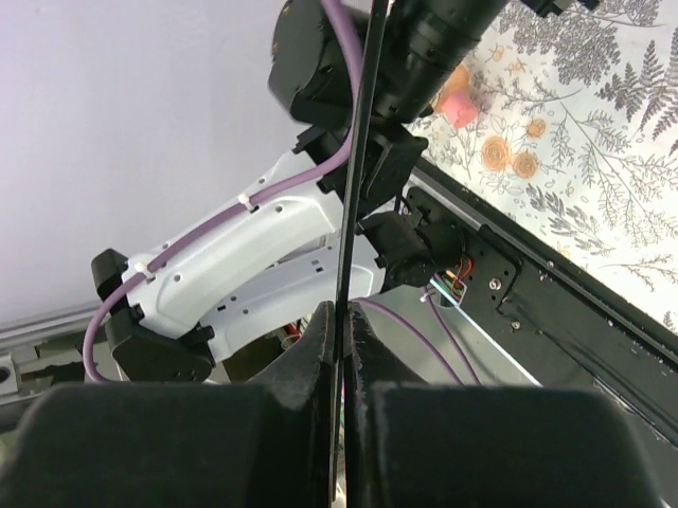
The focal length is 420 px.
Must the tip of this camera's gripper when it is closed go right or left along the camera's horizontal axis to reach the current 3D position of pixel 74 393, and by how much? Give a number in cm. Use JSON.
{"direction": "left", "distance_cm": 2.0}

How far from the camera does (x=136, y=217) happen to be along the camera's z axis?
630 mm

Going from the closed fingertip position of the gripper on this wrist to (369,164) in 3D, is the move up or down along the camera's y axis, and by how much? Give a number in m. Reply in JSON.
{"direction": "up", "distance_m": 0.088}

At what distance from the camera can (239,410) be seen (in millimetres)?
32

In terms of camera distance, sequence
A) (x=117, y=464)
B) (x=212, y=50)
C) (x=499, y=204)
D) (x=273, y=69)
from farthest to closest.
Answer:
(x=212, y=50) > (x=499, y=204) > (x=273, y=69) > (x=117, y=464)

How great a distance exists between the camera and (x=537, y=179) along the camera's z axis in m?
0.436

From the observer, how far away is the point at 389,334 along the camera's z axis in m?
0.733

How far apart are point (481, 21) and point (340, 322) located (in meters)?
0.223

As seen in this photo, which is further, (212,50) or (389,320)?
(389,320)

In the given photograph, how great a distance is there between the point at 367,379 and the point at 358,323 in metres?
0.038

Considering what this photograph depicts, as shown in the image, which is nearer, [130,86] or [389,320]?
[130,86]

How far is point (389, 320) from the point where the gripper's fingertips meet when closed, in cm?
58.6

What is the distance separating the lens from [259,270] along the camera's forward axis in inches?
13.21

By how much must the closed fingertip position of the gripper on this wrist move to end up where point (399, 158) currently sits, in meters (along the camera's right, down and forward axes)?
(0.043, -0.093, 0.154)

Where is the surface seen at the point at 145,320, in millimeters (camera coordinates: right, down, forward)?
(-148, 46, 310)

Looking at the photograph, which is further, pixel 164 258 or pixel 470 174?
pixel 470 174

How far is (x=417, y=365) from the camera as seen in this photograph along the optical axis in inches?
26.82

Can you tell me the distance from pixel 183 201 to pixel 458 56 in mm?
510

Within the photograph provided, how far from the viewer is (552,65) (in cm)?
39.7

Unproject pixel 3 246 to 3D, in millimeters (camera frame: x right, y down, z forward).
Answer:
(-460, -17, 556)

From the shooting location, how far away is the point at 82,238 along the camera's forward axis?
606mm

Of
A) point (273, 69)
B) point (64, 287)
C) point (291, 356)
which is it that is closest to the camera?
point (291, 356)

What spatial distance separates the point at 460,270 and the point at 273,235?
1.015ft

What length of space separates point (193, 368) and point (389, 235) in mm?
244

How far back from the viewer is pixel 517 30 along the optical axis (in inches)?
16.46

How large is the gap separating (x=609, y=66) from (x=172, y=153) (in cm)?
53.9

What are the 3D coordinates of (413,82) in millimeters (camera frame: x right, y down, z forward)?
(46, -116, 271)
